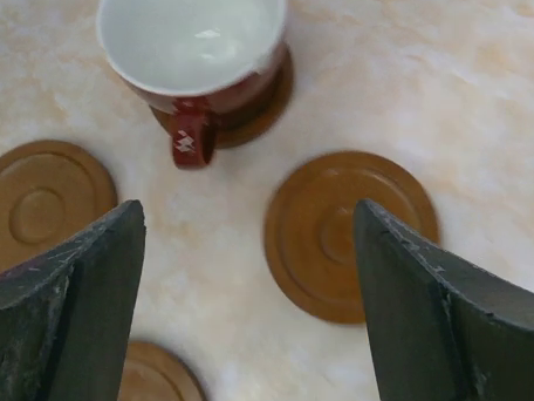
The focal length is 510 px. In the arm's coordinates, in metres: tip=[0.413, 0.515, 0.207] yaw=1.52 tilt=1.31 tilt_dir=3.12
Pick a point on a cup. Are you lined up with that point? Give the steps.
Cup: at (191, 13)
Going straight down, the gripper lands at: (282, 299)
Gap right in the picture ≈ -0.056 m
Gap up in the picture ≈ 0.184 m
Picture right, in the arm's axes = (cos(yaw), sin(yaw)) = (cos(1.52), sin(1.52)) = (0.051, 0.999)
Picture up, in the arm's axes = (-sin(yaw), cos(yaw)) = (-0.999, 0.051)
Move = gap right × picture right + gap up × picture up = -0.056 × (0.051, 0.999) + 0.184 × (-0.999, 0.051) = (-0.187, -0.047) m
Goal = tip + move = (0.413, 0.515) + (-0.187, -0.047) = (0.226, 0.468) m
Length of the move = √((-0.187)² + (-0.047)²) = 0.193 m
Lined up (within 0.02 m)? 0.193 ≥ 0.02, so no
